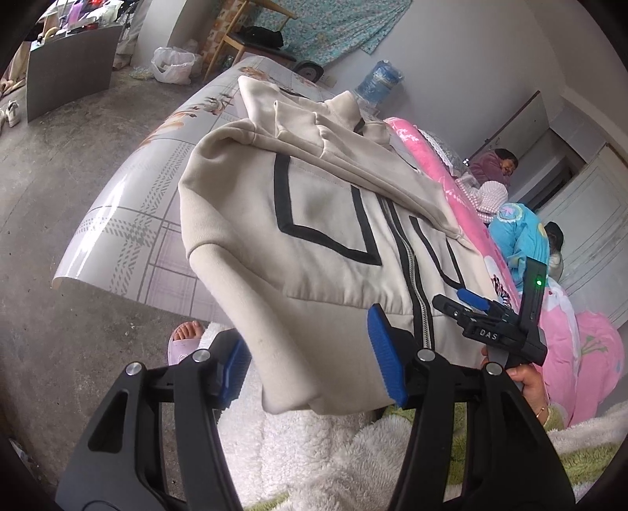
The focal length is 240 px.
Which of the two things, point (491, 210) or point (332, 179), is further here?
point (491, 210)

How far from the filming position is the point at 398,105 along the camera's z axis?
193.4cm

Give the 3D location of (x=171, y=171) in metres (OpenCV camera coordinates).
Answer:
(-0.121, -0.066, 0.168)

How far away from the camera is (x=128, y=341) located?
1.367ft

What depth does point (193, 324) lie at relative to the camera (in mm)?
510

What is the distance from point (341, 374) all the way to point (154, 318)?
542 mm

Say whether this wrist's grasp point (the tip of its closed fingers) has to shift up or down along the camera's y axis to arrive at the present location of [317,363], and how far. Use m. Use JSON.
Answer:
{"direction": "down", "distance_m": 0.042}

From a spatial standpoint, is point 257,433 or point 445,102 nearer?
point 257,433

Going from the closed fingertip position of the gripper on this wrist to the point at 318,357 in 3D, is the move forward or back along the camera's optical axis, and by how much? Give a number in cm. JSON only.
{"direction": "forward", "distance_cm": 2.3}

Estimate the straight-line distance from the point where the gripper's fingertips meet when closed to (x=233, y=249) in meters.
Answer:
0.060

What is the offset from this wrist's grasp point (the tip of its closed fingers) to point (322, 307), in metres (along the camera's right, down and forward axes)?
(0.005, 0.008, 0.047)

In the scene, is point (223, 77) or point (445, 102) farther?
point (445, 102)

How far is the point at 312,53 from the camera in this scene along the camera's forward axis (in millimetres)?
1529

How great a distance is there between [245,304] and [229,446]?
0.165 meters

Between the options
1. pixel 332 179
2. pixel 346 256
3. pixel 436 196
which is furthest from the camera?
pixel 436 196

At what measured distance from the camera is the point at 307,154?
0.916 ft

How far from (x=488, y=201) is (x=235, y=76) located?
0.990 metres

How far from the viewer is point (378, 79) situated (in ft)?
5.201

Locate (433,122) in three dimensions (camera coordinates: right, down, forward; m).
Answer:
(1.227, -1.331, 2.047)

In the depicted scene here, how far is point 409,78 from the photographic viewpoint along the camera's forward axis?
5.561ft

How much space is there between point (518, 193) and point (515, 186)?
9.04 inches

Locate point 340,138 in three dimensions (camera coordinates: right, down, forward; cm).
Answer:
(4.2, -19.1, 38.1)

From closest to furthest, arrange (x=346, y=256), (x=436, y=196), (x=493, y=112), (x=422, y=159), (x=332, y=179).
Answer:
(x=346, y=256) → (x=332, y=179) → (x=436, y=196) → (x=422, y=159) → (x=493, y=112)

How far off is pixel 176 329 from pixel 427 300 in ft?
1.714

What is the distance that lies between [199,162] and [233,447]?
24.6 cm

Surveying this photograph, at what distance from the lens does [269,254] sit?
17.2 centimetres

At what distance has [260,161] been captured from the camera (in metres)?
0.236
